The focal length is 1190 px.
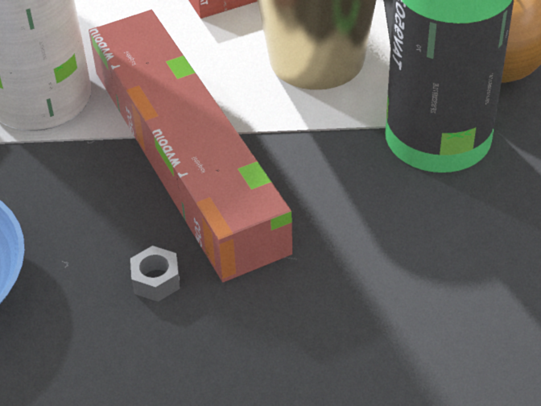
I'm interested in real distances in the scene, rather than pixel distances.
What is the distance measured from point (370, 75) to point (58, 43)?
0.205 m

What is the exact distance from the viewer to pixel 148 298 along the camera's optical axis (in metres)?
0.665

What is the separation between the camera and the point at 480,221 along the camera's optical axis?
0.696 m

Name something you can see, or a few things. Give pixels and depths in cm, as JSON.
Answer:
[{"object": "box", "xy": [192, 146], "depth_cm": 68.8}, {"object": "nut", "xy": [153, 263], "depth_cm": 67.4}]

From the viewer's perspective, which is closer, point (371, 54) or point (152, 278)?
point (152, 278)

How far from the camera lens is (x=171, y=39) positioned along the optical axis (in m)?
0.751

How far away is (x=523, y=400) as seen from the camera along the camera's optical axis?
61.4 centimetres

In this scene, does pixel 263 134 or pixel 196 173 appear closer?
pixel 196 173

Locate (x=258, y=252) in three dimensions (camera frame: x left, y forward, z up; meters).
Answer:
(0.007, 0.665, -0.028)

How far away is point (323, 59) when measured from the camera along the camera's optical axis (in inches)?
29.50

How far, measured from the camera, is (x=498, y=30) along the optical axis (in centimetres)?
65.0

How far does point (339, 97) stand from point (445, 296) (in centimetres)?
17.0

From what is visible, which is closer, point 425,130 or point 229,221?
point 229,221

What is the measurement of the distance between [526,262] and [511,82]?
0.494 feet

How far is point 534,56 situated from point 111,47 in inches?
10.40

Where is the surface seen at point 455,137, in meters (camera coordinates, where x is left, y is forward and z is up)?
(-0.109, 0.699, 0.039)

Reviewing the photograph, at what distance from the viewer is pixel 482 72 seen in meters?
0.666

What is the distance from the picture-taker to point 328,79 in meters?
0.766
